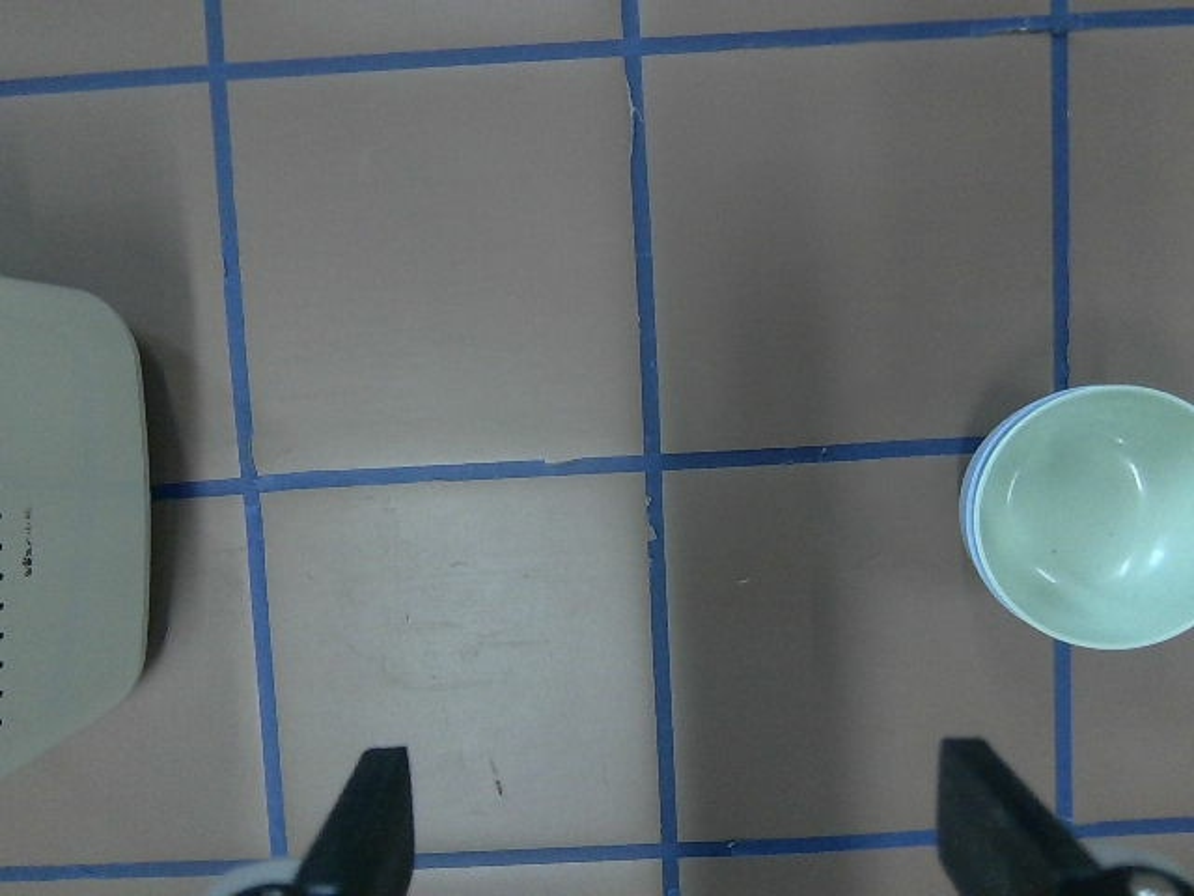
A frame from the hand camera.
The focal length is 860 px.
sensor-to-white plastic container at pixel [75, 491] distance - 17 in.
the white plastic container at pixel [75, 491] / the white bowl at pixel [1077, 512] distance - 21 in.
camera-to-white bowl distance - 20 in.
